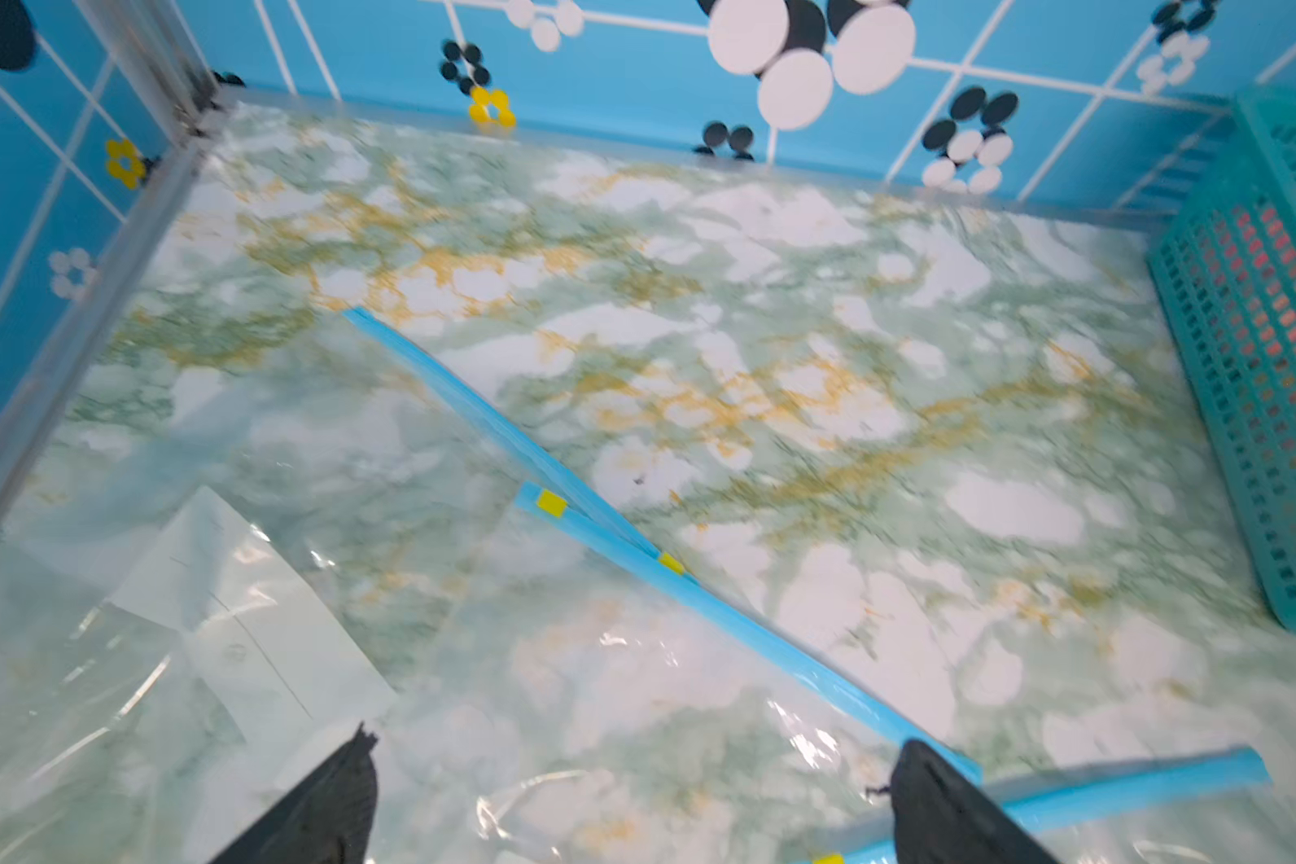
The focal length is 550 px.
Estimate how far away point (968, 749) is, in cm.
27.6
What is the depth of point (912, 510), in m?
0.330
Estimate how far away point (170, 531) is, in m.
0.284
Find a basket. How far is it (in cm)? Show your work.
Position in the image: (1263, 310)
Edge pixels: (1264, 88), (1264, 589)
Size in pixels = 589 − 88 = 501 px
Physical size ≈ 31.4 cm
Depth = focal length × physical size ÷ size in pixels = 550 × 31.4 ÷ 501 = 34.5 cm
